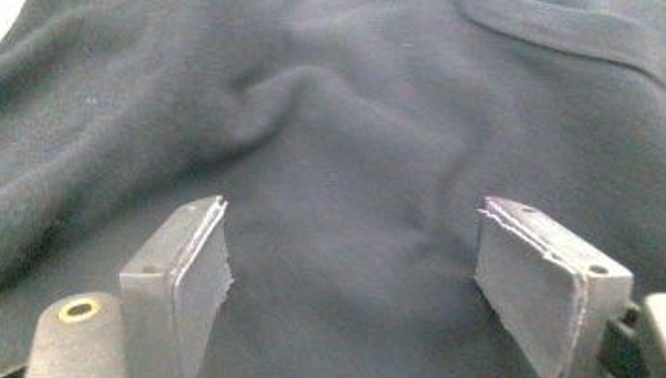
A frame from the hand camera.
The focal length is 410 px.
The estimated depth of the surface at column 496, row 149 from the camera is 5.4 inches.
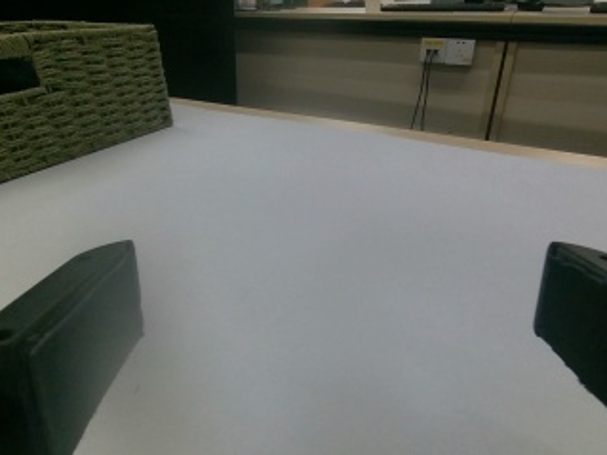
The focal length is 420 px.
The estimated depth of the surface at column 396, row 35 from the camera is 56.1 inches.
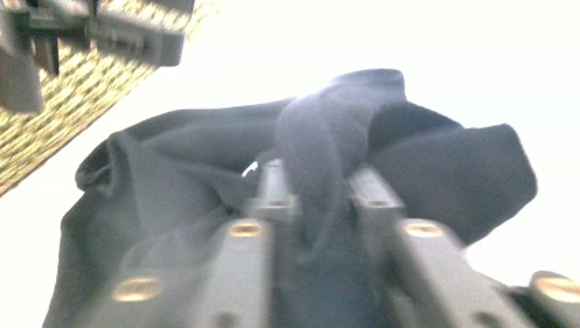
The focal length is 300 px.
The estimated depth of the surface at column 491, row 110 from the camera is 7.0 inches.
